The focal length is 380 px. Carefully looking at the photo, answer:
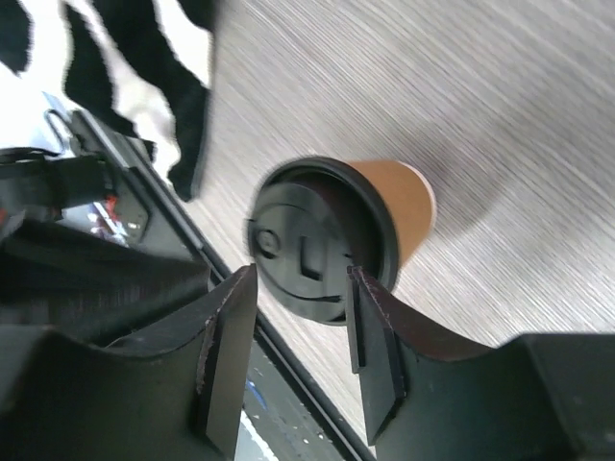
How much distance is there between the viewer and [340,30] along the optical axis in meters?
0.25

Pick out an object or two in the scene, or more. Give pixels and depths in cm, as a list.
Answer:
- black lid (307, 255): 17.6 cm

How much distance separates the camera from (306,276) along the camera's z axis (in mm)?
181

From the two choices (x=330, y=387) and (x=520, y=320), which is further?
(x=330, y=387)

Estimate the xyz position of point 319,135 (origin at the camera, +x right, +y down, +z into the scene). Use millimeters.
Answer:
(8, -71, 282)

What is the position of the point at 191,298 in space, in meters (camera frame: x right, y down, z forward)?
(-0.055, 0.032, 0.176)

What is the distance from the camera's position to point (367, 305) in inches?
4.17

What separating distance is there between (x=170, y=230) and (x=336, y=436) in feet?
0.97

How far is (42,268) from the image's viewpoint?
13.9 cm

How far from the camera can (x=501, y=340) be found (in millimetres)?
240

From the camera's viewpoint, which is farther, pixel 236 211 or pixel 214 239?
pixel 214 239

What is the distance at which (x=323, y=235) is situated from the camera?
0.546 feet

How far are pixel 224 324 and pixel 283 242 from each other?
0.09 meters

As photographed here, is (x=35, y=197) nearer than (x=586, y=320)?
No

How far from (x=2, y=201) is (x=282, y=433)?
0.39 m

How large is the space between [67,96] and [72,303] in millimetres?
268

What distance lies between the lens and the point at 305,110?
28.3 cm

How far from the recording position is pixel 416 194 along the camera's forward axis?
21.3cm
